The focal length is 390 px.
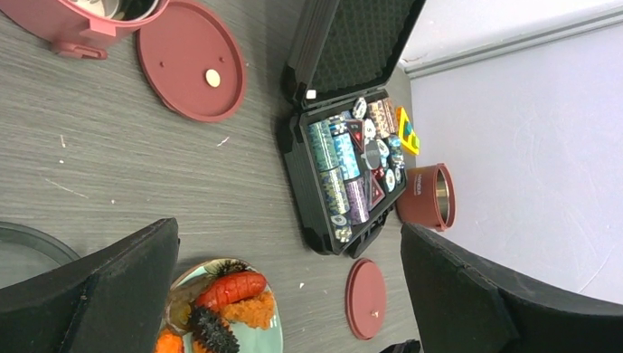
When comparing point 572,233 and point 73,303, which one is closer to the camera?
point 73,303

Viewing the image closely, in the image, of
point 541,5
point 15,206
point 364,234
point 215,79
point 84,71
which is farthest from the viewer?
point 541,5

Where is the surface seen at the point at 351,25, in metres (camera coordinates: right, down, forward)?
(0.057, -0.219, 0.571)

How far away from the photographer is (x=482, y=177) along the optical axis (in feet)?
3.167

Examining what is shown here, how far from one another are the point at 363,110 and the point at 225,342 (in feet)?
1.468

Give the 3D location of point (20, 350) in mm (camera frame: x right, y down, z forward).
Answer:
(-48, 28, 61)

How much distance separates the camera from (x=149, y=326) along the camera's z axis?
117 mm

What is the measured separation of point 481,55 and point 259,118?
71.6 cm

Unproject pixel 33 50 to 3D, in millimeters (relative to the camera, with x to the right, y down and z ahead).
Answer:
(-229, -104, 310)

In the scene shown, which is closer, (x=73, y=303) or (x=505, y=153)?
(x=73, y=303)

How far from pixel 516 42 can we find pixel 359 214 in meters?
0.657

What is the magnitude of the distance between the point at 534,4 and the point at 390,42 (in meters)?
0.363

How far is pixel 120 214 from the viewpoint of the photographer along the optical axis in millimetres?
356

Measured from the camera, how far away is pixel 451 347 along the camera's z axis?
102mm

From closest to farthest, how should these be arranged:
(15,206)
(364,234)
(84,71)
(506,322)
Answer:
(506,322)
(15,206)
(84,71)
(364,234)

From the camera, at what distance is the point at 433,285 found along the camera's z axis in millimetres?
115

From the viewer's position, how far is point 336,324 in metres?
0.636

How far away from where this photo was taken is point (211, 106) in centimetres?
45.6

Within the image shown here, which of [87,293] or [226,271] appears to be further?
[226,271]

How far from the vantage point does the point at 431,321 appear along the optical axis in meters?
0.116

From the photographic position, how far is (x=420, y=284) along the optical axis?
0.412 feet

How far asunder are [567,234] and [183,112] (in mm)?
836

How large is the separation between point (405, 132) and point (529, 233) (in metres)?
0.357
